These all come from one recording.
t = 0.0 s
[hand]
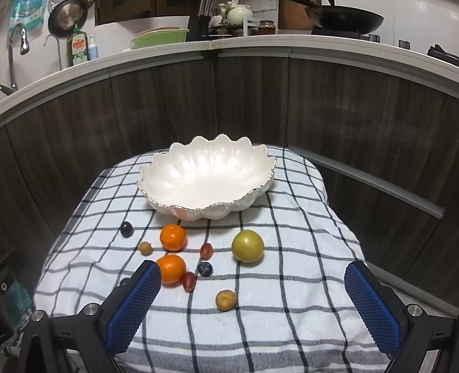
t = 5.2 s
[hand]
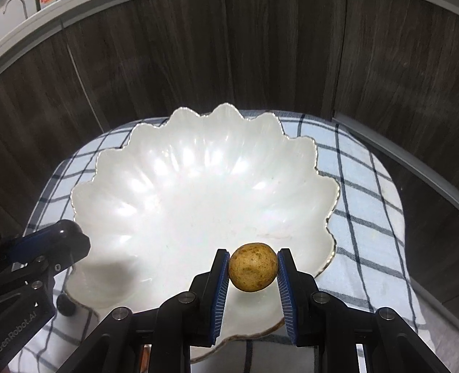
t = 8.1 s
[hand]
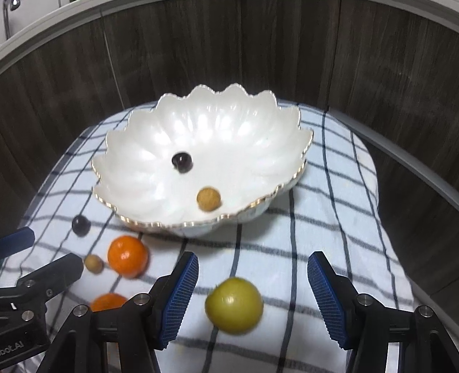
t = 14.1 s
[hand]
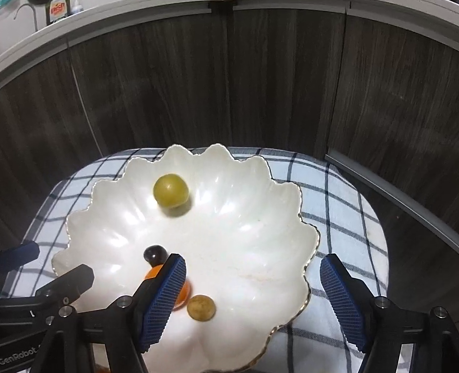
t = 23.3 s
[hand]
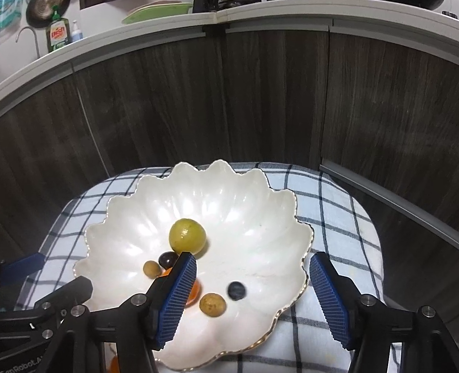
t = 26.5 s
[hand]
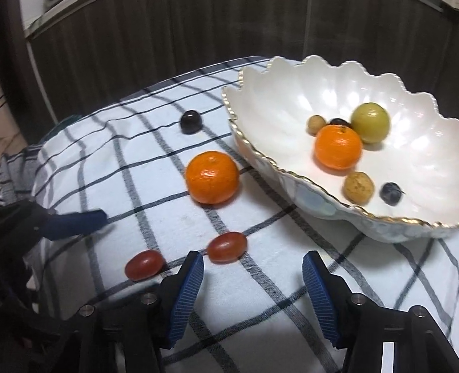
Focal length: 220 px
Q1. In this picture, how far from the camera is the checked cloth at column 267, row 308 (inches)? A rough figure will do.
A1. 5 inches.

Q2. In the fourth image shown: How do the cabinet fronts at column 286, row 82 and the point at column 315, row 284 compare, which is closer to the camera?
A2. The point at column 315, row 284 sits closer.

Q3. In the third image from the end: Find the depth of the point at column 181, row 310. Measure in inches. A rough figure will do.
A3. The camera is 8 inches from the point at column 181, row 310.

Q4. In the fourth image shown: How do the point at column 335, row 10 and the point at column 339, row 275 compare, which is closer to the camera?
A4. I'd say the point at column 339, row 275.

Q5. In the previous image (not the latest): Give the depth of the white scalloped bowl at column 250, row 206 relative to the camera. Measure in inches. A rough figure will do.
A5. 12 inches from the camera.

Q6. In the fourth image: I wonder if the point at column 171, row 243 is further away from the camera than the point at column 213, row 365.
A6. Yes

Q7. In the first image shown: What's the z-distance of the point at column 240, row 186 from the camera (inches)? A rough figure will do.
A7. Depth: 19 inches.

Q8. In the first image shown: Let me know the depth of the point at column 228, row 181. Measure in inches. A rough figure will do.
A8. Estimated at 20 inches.

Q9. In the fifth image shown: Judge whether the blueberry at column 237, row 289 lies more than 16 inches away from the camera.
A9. No

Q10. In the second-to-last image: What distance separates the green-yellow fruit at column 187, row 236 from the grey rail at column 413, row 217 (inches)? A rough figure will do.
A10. About 18 inches.

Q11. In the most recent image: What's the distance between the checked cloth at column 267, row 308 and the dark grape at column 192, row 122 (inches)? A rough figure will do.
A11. The distance is about 8 inches.

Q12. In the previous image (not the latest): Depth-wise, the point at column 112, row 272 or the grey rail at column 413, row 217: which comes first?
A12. That's the point at column 112, row 272.

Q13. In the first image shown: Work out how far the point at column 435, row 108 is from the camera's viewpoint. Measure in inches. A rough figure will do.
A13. I'd estimate 13 inches.

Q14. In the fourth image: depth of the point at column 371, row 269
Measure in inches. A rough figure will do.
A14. The camera is 8 inches from the point at column 371, row 269.

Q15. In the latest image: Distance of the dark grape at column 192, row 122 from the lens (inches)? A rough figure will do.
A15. That's 10 inches.

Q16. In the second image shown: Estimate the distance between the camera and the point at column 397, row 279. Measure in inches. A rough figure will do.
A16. Roughly 6 inches from the viewpoint.

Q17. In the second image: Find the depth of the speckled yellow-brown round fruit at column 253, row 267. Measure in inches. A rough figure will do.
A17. About 4 inches.

